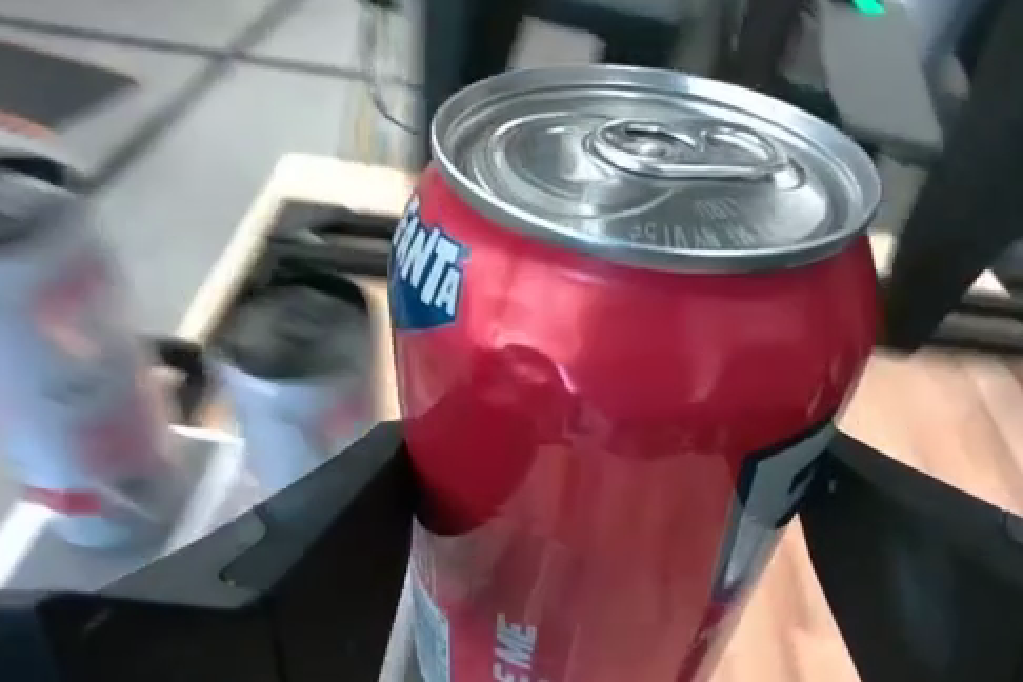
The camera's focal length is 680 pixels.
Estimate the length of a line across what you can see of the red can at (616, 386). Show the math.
True size ~ 5.5 cm
Endpoints: (398, 386), (853, 386)
Size in the image = 853 - 398 = 455 px
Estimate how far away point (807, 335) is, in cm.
7.2
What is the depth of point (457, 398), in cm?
7.7
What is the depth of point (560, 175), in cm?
7.8
